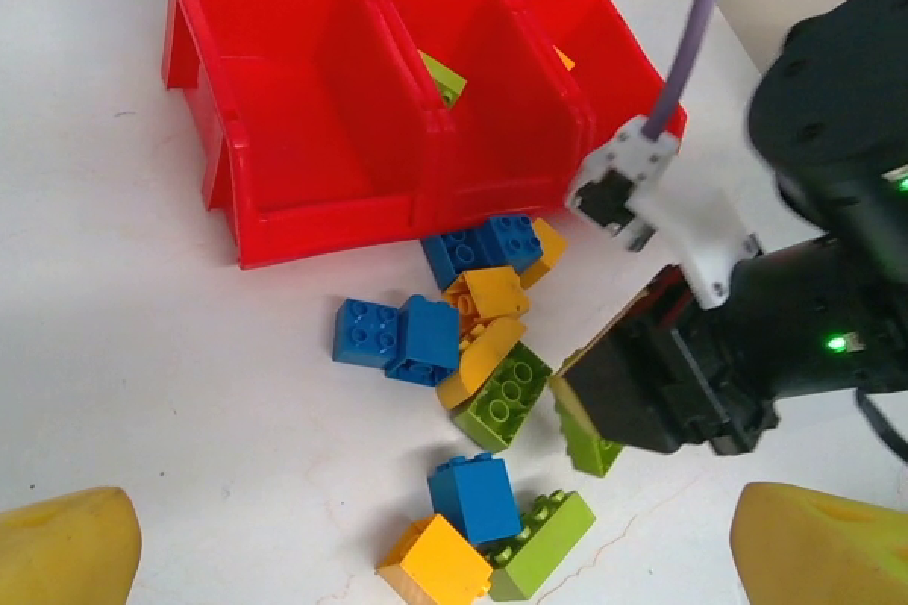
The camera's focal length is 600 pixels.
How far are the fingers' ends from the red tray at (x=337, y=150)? 337 mm.
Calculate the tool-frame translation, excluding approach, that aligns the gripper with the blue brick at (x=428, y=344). 1 mm to the left and 94 mm down.
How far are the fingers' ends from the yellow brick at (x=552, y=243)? 332 mm.
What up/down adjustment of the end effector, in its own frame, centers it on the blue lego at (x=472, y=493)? 147 mm down.
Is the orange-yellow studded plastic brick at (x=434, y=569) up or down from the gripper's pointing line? Down.
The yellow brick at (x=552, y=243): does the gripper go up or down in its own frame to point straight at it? Down.
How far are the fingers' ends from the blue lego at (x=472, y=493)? 217 mm.
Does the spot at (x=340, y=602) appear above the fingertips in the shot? No.
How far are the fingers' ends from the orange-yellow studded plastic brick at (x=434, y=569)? 203 mm.
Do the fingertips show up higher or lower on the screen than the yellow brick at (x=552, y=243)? Lower.
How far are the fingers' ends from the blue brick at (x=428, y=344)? 233 mm.
